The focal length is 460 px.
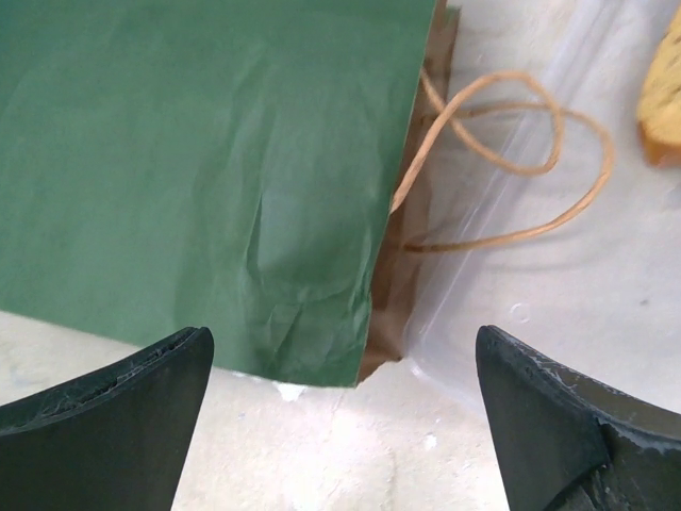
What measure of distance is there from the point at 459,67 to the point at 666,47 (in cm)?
10.6

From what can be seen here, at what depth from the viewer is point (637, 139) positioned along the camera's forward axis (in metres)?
0.240

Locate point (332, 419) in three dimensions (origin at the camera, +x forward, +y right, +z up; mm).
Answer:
(274, -4, -99)

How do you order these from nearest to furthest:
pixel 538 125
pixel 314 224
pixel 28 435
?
1. pixel 28 435
2. pixel 314 224
3. pixel 538 125

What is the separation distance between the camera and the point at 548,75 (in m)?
0.256

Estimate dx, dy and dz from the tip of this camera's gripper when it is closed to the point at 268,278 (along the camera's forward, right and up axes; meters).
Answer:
(0.027, -0.028, 0.017)

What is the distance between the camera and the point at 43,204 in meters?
0.208

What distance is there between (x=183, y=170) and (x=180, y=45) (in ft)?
0.182

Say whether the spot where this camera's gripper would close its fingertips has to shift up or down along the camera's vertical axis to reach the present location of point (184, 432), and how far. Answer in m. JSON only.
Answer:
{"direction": "down", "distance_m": 0.023}

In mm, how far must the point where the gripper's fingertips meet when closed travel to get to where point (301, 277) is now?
34

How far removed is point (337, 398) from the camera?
0.275 m

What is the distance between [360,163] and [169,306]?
0.094 metres

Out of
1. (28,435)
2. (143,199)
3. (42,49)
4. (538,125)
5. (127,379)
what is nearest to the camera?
(28,435)

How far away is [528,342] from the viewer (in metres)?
0.247

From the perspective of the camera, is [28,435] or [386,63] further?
[386,63]

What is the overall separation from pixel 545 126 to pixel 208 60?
0.598ft

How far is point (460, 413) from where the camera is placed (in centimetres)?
25.4

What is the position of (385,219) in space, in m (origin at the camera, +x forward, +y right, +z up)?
(0.168, 0.017, 0.013)

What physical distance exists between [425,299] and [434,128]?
0.118 meters

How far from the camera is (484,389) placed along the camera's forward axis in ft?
0.455

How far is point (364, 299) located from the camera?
16.9 cm

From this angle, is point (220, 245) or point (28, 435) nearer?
point (28, 435)

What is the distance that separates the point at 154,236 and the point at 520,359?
0.149m

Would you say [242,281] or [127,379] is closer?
[127,379]

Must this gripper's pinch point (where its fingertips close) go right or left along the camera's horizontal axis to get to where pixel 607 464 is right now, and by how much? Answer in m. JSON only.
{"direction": "right", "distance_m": 0.041}

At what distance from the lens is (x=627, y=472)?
0.063 meters

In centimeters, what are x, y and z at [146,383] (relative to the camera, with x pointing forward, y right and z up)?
(10.5, -4.4, -2.9)
